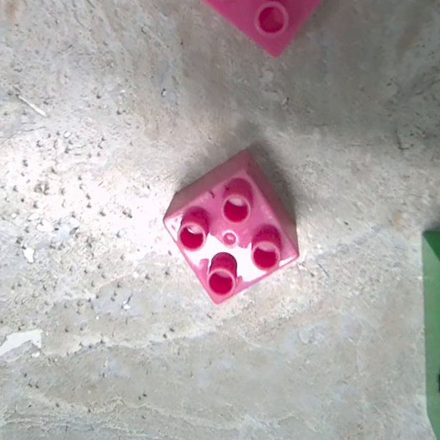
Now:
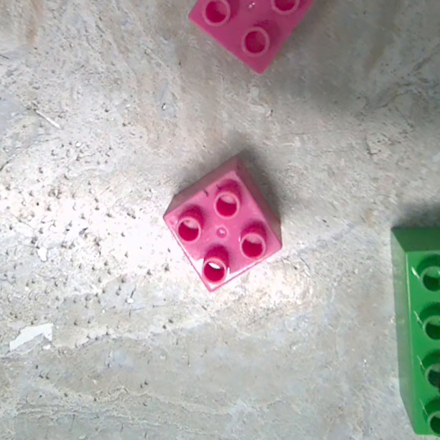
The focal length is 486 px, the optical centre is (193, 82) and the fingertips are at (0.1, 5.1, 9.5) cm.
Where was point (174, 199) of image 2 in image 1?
[175, 198]
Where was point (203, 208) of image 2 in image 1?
[209, 211]
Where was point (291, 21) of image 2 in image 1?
out of view
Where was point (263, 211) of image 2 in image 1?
[277, 214]
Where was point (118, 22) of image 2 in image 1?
out of view
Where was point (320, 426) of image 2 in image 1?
out of view
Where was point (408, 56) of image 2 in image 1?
out of view
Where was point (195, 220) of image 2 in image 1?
[199, 225]
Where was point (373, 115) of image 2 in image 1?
[406, 105]
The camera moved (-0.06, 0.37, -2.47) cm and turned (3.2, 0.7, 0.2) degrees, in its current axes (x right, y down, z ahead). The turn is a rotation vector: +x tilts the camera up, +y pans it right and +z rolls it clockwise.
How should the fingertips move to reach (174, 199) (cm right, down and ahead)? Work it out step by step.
Same point in image 1: (175, 198)
Lens distortion: small
Without the rotation = (175, 198) rotated by (-3.2, -0.7, -0.2) degrees = (169, 227)
Parallax in y = 227 - 199 = 28 px
Pixels from centre = 227 - 82 = 145 px
Depth = (focal length * move down - pixels from centre * move ahead) / parallax = (486 * 0.37 - 145 * (-2.47)) / 28 = (179.82 - (-358.15)) / 28 = 537.97 / 28 = 19.2 cm
Right of the camera: about -0.8 cm
Down from the camera: about 4.3 cm
From the fingertips = (right, down, depth) - fingertips = (-0.8, 4.3, 19.2) - (0.1, 5.1, 9.5) = (-0.9, -0.8, 9.7) cm
If I closed now, would that point be between the fingertips? no
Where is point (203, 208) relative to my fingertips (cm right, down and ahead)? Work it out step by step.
Same point in image 1: (209, 211)
Lens distortion: small
Without the rotation = (209, 211) rotated by (-3.2, -0.7, -0.2) degrees = (204, 240)
Parallax in y = 240 - 208 = 32 px
Pixels from centre = 240 - 82 = 158 px
Depth = (focal length * move down - pixels from centre * move ahead) / parallax = (486 * 0.37 - 158 * (-2.47)) / 32 = (179.82 - (-390.26)) / 32 = 570.08 / 32 = 17.8 cm
Right of the camera: about 0.4 cm
Down from the camera: about 4.3 cm
From the fingertips = (right, down, depth) - fingertips = (0.4, 4.3, 17.8) - (0.1, 5.1, 9.5) = (0.3, -0.8, 8.3) cm
If I closed now, would that point be between the fingertips? no
